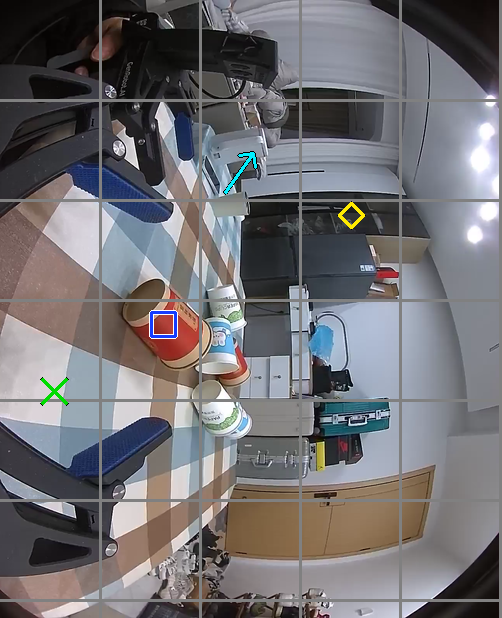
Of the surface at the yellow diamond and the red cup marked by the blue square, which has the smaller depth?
The red cup marked by the blue square is the nearer one.
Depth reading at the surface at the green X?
Looks like 13.3 cm.
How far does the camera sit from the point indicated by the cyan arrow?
It's roughly 78.6 cm from the lens.
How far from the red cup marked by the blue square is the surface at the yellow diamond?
Around 280.1 cm.
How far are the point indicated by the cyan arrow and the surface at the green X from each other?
I'd say 99.8 cm.
